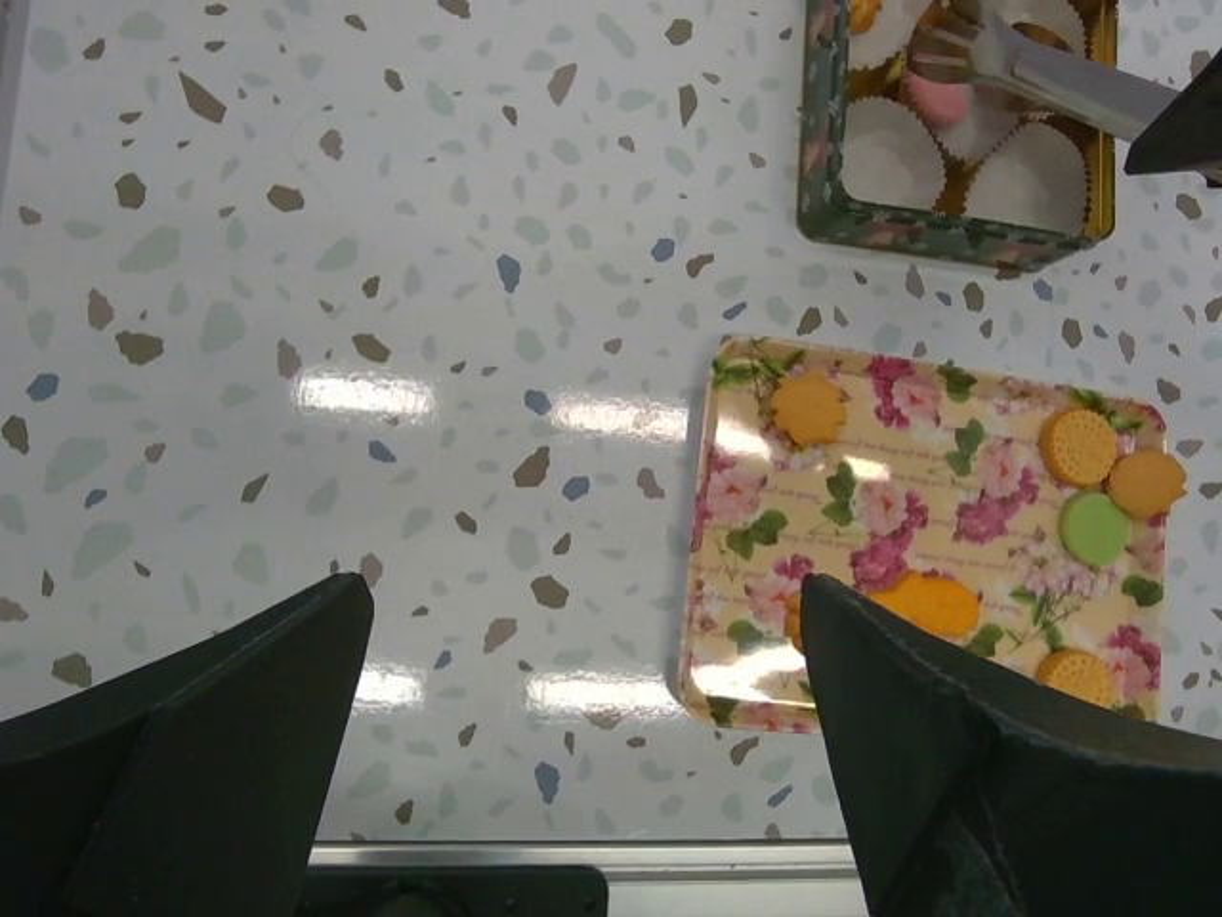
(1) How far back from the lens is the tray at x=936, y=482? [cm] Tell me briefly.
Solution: The tray at x=936, y=482 sits about 43.7 centimeters away.
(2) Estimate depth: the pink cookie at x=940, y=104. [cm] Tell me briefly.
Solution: 43.5 centimeters.
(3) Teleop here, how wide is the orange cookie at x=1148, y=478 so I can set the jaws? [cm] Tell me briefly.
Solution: My estimate is 4.2 centimeters.
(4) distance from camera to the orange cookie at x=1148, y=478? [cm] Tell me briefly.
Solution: Around 44.0 centimeters.
